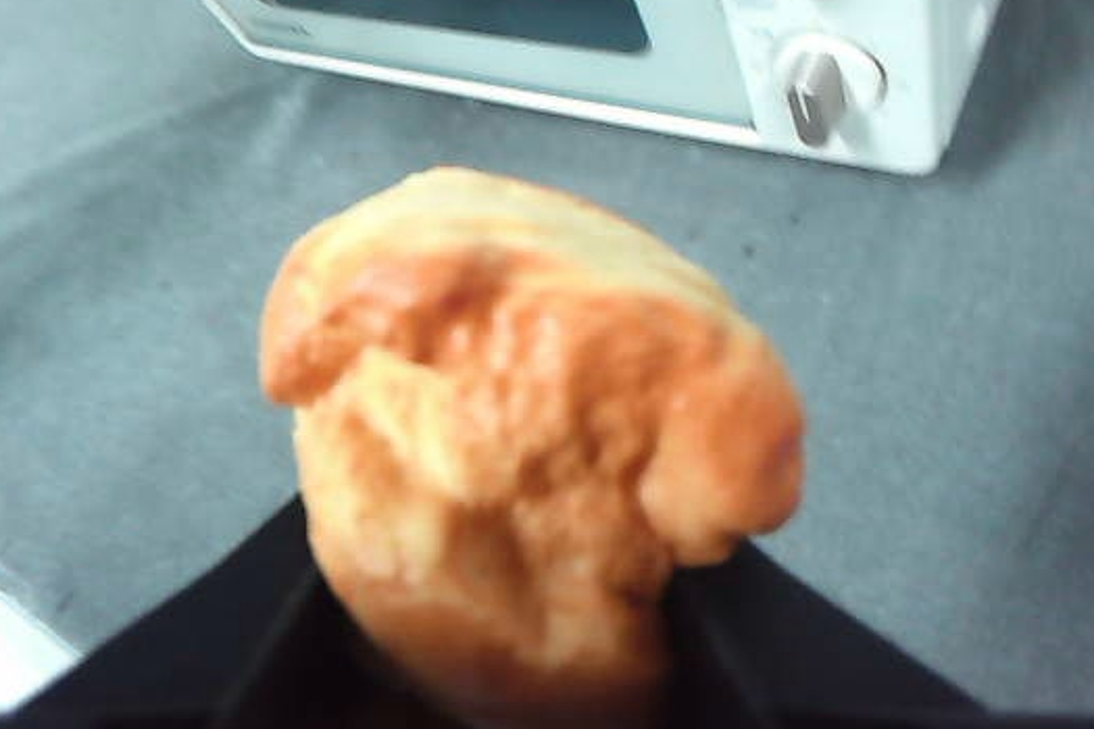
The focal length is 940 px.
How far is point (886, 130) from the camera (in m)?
0.32
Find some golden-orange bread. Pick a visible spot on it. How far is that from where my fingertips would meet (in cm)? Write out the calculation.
Where the fingertips would meet: at (497, 457), depth: about 12.3 cm
Golden-orange bread: at (526, 434), depth: about 7.6 cm
Ahead = object depth - fingertip depth = 7.6 - 12.3 = -4.7 cm
Right of the fingertips: about 0.2 cm
Down from the fingertips: about -1.3 cm
Total distance = sqrt(ahead^2 + right^2 + down^2) = sqrt((-4.7)^2 + 0.2^2 + (-1.3)^2) = 4.9 cm
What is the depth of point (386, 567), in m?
0.07
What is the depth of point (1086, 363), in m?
0.31
